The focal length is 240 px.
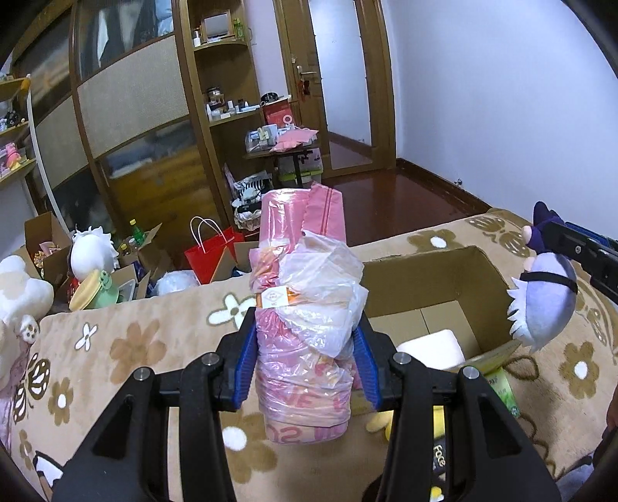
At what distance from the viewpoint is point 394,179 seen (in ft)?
6.205

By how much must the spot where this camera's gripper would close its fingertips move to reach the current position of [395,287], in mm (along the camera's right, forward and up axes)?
(116, 160, -10)

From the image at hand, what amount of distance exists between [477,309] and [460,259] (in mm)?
76

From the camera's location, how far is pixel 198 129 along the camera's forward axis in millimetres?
983

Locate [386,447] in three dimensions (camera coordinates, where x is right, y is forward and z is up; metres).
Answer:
(0.089, 0.185, -0.215)

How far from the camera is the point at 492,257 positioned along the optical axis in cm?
36.4

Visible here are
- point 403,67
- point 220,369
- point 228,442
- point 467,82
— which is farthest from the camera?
point 403,67

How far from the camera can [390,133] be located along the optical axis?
185.9cm

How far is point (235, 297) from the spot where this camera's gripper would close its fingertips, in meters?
0.314

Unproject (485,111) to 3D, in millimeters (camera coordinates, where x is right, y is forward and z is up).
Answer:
(1079, 929, 846)

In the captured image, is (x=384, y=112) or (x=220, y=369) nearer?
(x=220, y=369)

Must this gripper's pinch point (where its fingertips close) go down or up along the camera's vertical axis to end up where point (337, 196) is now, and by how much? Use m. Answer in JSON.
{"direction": "up", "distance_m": 0.063}

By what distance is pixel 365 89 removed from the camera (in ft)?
5.282

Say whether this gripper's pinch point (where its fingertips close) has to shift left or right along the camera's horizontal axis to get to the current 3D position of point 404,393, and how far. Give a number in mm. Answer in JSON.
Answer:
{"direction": "right", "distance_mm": 30}

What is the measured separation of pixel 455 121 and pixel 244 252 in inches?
62.00

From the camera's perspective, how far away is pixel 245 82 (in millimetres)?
1110

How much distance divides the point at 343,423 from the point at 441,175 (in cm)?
193.0

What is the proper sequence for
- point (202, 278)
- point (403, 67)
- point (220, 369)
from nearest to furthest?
point (220, 369) < point (202, 278) < point (403, 67)

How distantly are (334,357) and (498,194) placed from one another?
62.28 inches

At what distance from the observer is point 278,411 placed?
0.303ft

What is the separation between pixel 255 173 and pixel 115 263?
97.9 cm

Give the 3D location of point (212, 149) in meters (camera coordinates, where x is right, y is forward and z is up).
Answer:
(-0.474, 1.064, 0.521)

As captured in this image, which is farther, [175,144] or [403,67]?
[403,67]

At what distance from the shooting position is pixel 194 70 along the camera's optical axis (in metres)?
0.795

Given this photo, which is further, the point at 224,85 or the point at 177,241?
the point at 177,241

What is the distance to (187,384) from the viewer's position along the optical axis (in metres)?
0.059

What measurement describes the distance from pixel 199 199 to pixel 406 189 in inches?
58.26
